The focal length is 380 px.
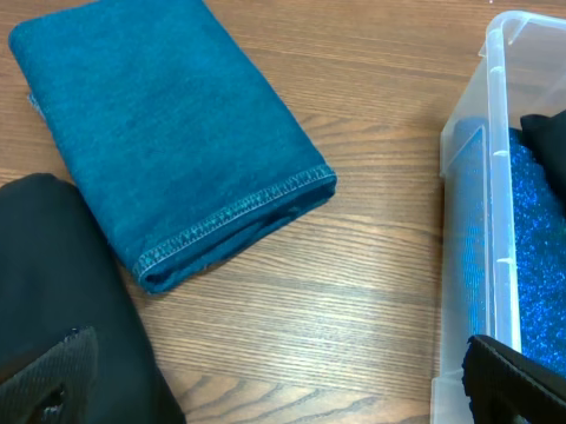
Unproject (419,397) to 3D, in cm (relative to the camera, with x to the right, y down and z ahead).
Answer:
(11.4, 15.6, 32.1)

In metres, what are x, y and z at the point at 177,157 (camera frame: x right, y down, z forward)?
(-0.089, -0.046, 0.323)

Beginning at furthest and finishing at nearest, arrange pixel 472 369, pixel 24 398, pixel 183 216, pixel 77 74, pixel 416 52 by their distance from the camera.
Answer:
pixel 416 52
pixel 77 74
pixel 183 216
pixel 472 369
pixel 24 398

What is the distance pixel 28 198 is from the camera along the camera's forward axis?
305 millimetres

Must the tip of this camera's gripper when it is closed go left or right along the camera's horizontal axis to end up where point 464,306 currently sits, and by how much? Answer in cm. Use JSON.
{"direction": "right", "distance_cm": 14.4}

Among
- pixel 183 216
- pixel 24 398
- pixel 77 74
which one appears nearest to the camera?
pixel 24 398

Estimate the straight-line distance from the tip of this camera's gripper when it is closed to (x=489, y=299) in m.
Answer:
0.18

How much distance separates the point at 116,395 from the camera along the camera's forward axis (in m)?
0.27

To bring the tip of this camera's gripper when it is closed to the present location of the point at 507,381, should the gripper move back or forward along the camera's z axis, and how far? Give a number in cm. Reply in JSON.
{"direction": "back", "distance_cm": 1.8}

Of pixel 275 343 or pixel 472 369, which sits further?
pixel 275 343

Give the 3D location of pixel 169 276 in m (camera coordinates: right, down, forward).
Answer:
(-0.093, 0.052, 0.310)

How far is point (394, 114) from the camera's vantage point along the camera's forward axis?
1.455ft

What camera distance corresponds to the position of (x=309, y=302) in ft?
1.14

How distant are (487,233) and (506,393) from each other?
0.624ft

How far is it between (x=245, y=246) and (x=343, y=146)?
0.16m

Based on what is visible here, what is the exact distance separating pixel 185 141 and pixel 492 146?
0.24m

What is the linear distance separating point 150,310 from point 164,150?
14.0 cm

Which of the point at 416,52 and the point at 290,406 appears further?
the point at 416,52

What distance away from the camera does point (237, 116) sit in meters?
0.34

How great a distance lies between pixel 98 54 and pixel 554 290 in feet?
1.46

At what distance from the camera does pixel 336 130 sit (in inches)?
16.86

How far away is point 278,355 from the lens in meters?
0.33

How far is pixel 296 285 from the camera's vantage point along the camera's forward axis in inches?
13.87

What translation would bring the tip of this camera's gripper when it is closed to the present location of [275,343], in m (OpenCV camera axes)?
(-0.005, 0.080, 0.235)

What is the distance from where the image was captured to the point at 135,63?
352 millimetres

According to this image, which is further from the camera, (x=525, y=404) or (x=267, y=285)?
(x=267, y=285)

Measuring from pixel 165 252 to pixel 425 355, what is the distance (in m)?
0.24
